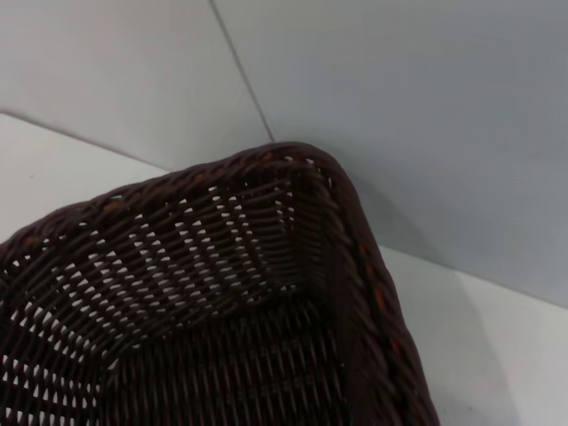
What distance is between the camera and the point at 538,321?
307 mm

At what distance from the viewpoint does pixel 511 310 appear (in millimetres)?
316

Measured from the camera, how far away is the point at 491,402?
0.947ft

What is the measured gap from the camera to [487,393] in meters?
0.292

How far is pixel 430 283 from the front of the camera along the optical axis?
1.121 feet

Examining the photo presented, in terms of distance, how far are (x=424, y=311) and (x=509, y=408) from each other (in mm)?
72

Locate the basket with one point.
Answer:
(267, 267)

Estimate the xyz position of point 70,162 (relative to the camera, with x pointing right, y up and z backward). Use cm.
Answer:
(-19.8, 4.6, -48.8)

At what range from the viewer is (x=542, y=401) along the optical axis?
28.2 cm

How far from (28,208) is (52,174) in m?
0.038

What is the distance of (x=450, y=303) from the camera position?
1.081ft

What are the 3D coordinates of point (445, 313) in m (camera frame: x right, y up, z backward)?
(0.094, -0.060, -0.327)

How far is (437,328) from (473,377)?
0.035 meters

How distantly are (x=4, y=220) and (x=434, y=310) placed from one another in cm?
36.2

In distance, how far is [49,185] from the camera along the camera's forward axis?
47.7 centimetres
